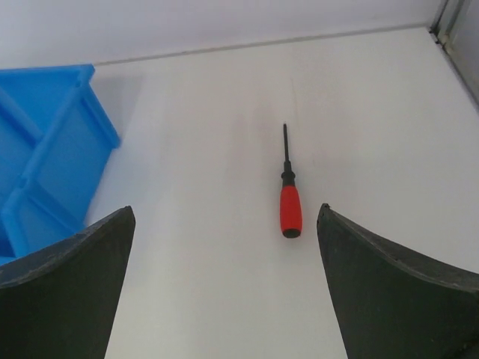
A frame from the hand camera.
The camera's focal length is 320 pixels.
Input: Suppose a hand presses on the camera-view right side of the screwdriver at pixel (290, 198) and shoves it sideways; will the screwdriver at pixel (290, 198) go toward the gripper or away from the gripper?
A: away from the gripper B: toward the gripper
Output: B
Input: Sharing only one half of the picture, right or left, which half would mostly leave out the blue bin at pixel (6, 170)?
A: right B: left
Output: A
